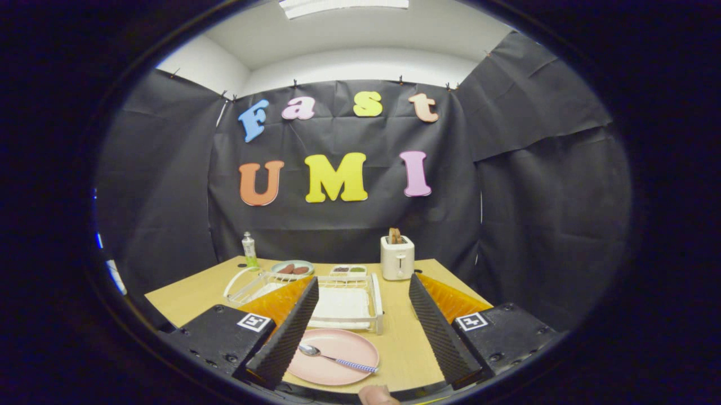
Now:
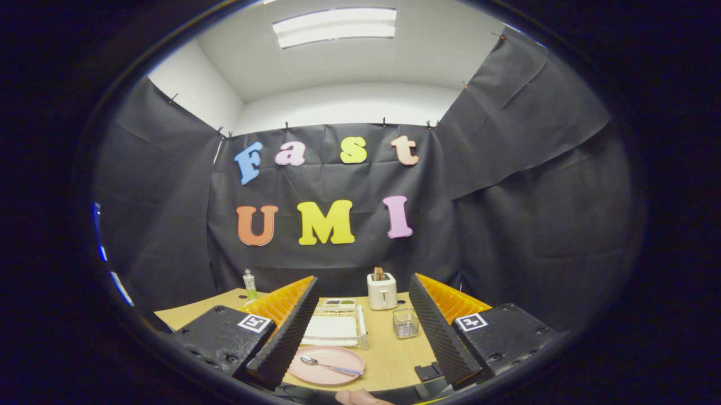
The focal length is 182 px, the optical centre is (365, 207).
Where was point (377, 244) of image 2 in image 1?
[392, 203]
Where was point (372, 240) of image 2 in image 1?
[386, 198]
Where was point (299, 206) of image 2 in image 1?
[307, 159]
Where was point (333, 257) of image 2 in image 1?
[343, 216]
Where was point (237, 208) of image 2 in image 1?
[240, 167]
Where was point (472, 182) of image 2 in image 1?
[497, 144]
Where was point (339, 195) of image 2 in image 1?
[351, 148]
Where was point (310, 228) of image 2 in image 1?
[318, 183]
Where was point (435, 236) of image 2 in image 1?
[455, 199]
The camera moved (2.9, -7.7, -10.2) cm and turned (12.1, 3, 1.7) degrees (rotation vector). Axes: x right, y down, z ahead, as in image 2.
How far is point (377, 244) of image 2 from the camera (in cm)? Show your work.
Same point in image 1: (392, 203)
Lens distortion: small
Without the rotation = (392, 203) rotated by (-12.1, -3, -1.7) degrees = (383, 241)
Parallax in x = 383 - 377 = 6 px, too small to triangulate
Depth ~ 108.5 cm
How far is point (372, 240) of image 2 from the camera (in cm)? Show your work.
Same point in image 1: (386, 198)
Lens distortion: small
Without the rotation = (386, 198) rotated by (-12.1, -3, -1.7) degrees = (377, 236)
Parallax in x = 377 - 372 = 5 px, too small to triangulate
Depth ~ 109.0 cm
